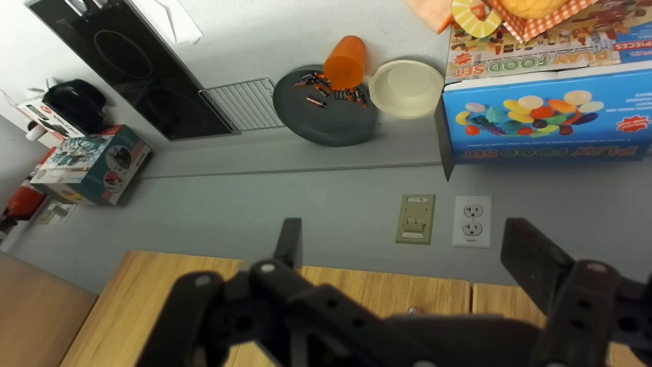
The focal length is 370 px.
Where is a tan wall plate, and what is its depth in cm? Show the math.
Location: (415, 219)
Endpoints: (399, 217), (433, 220)
Size in pixels = √((433 − 399)² + (220 − 217)²) = 34 px
True size ≈ 7.0 cm
Depth = focal length × true size / size in pixels = 370 × 7.0 / 34 = 76.2 cm
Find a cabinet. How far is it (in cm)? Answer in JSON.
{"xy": [137, 301], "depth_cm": 46.8}
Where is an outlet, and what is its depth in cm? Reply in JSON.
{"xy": [472, 222], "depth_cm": 71.9}
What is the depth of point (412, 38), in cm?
70.6
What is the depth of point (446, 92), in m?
0.567
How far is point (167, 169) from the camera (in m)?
1.266
